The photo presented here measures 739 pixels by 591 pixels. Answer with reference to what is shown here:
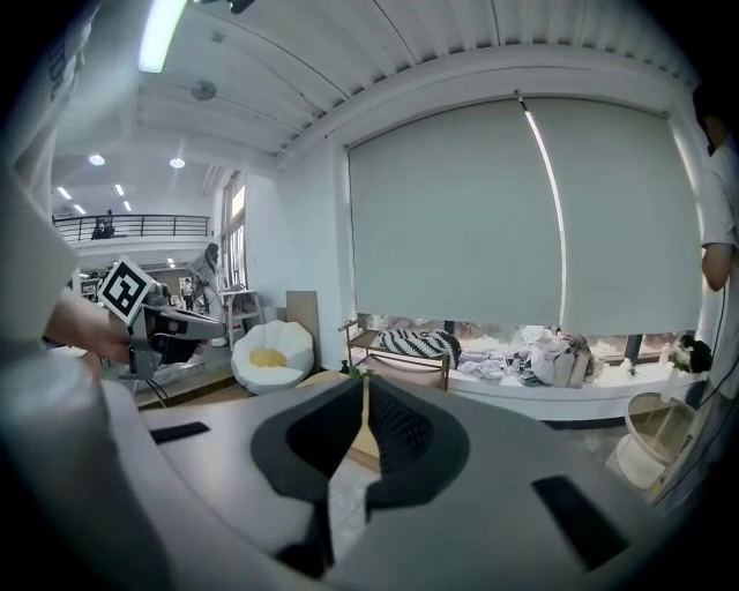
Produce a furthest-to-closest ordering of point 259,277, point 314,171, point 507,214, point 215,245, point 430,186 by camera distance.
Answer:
1. point 259,277
2. point 215,245
3. point 314,171
4. point 430,186
5. point 507,214

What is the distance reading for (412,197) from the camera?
4.366 feet

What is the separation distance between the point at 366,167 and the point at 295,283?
4.919ft

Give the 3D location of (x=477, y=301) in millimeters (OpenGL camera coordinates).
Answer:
(809, -63, -1163)

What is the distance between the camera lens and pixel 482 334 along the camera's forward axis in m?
1.391

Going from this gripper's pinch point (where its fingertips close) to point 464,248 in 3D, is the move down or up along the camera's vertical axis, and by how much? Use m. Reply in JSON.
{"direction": "up", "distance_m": 0.378}

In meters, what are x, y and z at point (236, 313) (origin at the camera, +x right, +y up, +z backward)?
(-1.683, -0.261, -1.971)

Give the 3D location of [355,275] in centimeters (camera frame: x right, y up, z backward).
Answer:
(-11.5, 18.1, -176.2)

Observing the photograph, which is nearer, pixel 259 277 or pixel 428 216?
pixel 428 216

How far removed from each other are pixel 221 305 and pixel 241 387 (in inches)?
51.53

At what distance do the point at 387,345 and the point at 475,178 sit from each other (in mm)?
1342

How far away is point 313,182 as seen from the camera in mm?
1682

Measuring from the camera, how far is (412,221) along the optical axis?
1361mm

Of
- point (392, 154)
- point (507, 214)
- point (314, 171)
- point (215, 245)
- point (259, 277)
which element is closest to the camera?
point (507, 214)

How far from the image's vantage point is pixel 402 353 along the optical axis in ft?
3.190

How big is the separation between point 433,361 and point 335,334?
3.156 ft

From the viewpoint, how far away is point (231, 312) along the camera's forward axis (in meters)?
1.864

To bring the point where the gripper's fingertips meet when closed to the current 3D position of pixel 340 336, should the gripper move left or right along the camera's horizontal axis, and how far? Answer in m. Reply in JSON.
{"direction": "left", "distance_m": 0.255}

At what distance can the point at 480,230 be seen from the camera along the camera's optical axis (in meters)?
1.087

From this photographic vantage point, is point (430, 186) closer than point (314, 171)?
Yes

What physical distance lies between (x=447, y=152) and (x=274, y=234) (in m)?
2.234

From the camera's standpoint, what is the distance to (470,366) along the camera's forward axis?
1140 millimetres

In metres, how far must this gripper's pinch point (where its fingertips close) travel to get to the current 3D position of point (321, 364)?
2.051

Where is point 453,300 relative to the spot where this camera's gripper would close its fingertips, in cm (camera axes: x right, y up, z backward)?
(66.7, -0.4, -115.7)

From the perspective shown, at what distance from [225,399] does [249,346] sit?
606 mm

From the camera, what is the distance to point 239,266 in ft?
12.943

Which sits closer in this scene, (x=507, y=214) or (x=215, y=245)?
(x=507, y=214)
